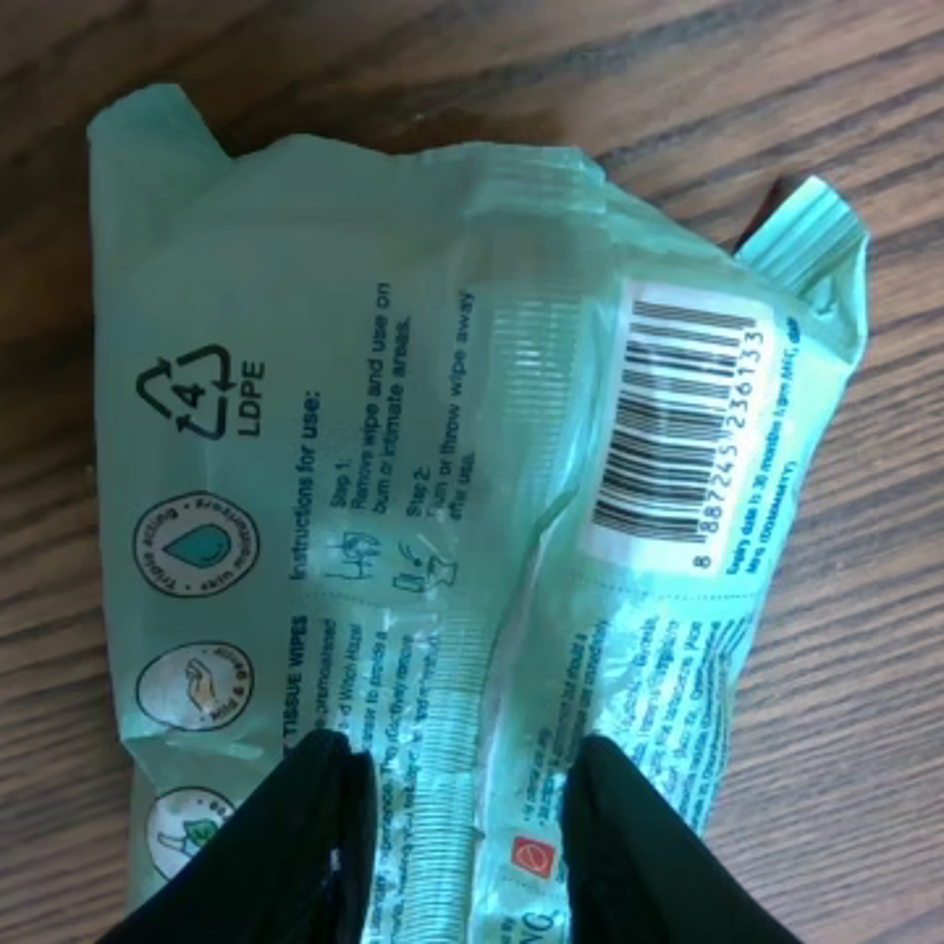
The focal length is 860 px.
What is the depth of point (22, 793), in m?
0.128
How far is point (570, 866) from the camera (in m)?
0.089
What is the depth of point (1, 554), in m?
0.110
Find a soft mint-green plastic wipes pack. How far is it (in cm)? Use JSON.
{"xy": [468, 397], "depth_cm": 8.2}
